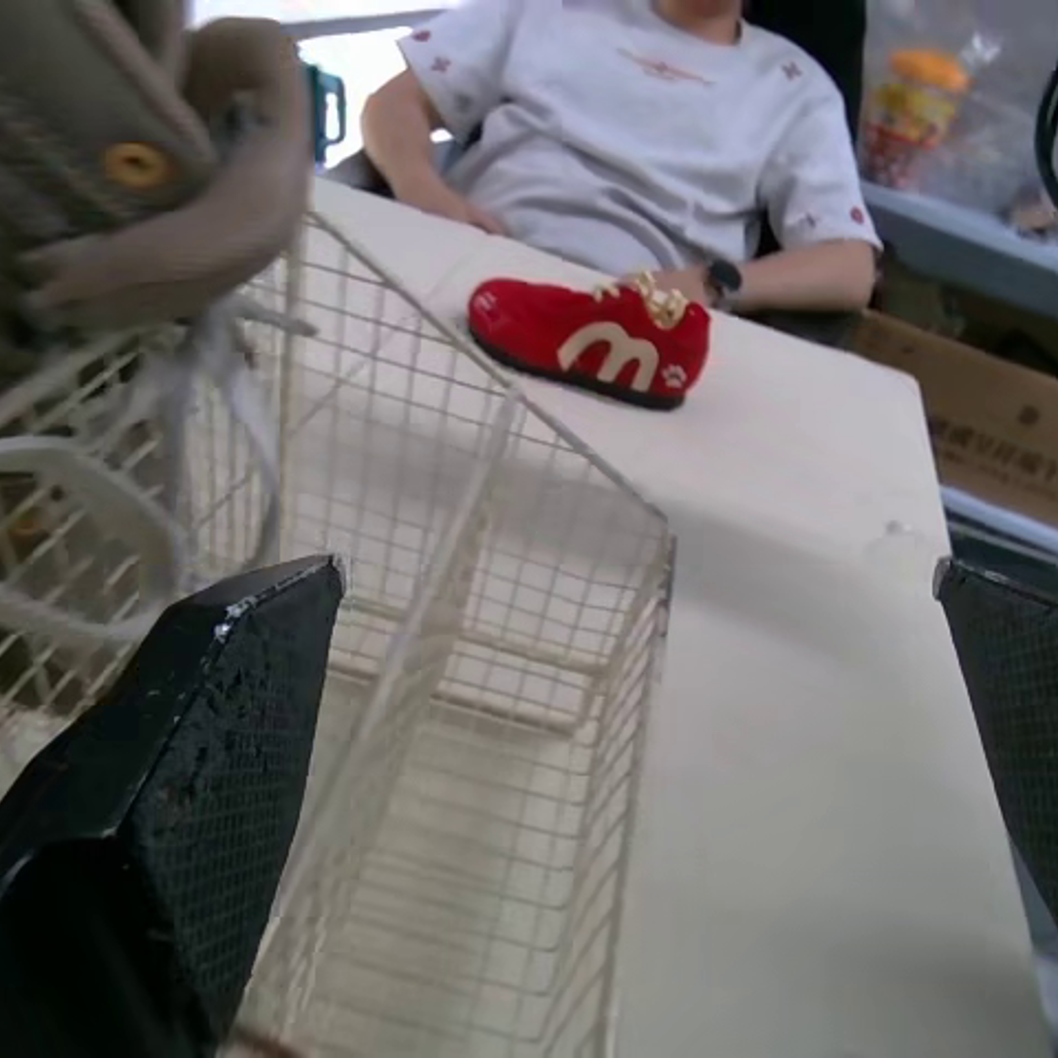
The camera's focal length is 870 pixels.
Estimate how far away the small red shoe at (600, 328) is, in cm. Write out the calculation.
True size ≈ 16.2 cm
Edges: (474, 292), (705, 359)
Apparent size = √((705 − 474)² + (359 − 292)²) = 241 px
Distance = focal length × true size / apparent size = 870 × 16.2 / 241 = 58.5 cm
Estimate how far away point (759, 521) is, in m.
0.51
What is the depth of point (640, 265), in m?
1.04
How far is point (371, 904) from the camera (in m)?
0.28
